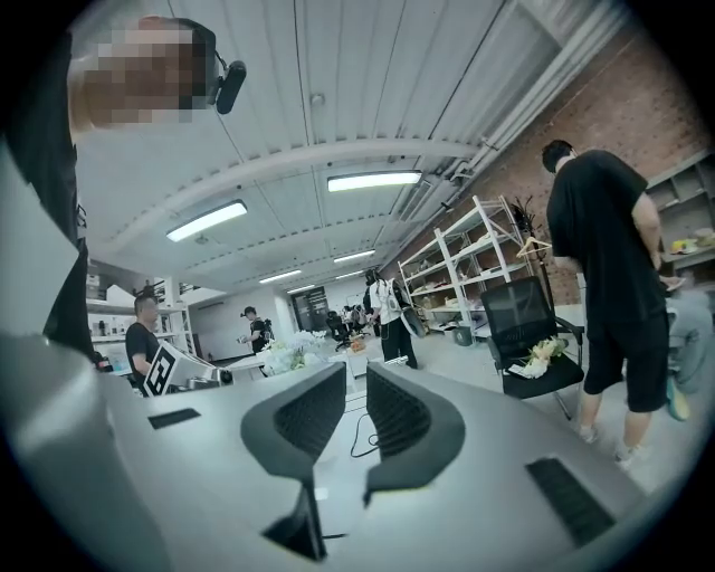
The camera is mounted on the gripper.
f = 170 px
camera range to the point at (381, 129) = 58.6 inches.
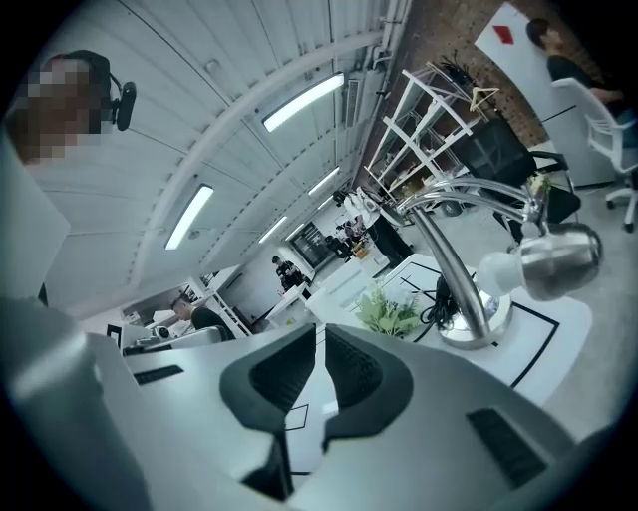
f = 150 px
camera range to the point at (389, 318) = 11.1 inches.
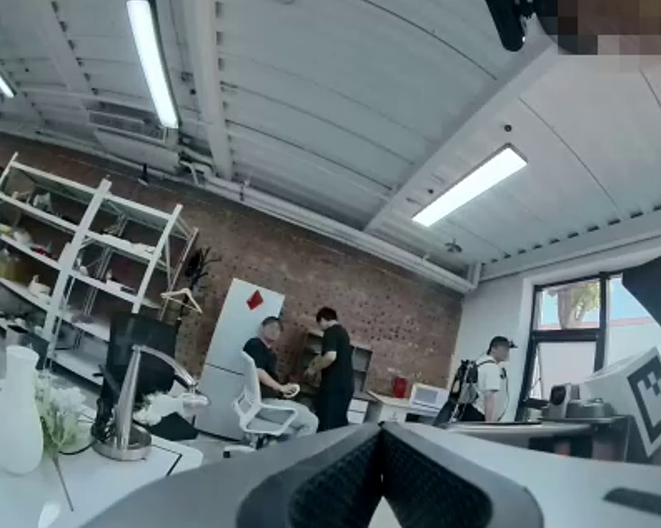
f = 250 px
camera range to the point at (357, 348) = 117.5 inches.
